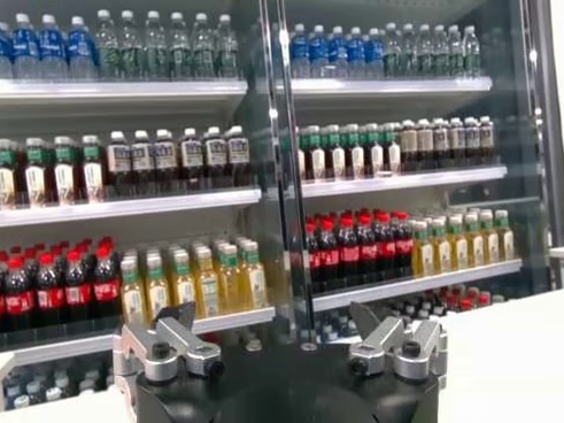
Do you think the point at (447, 21) or the point at (507, 367) is closer to the camera? Return JSON.
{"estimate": "point at (507, 367)"}
Can you tell if the point at (37, 374) is closer to the camera than the point at (71, 236)? Return JSON.
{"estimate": true}
What distance is the point at (108, 345) from the camera at, in m? Round it. Return JSON.
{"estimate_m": 0.97}
How much distance separates the camera from the point at (460, 297), in m? Round it. Return JSON.
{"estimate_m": 1.52}
How far away does the point at (244, 21) sit from the point where this was shot, in m? Round it. Return JSON.
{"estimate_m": 1.16}
distance from the point at (447, 21) to the point at (37, 374), in m? Round it. Return JSON.
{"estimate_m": 1.93}
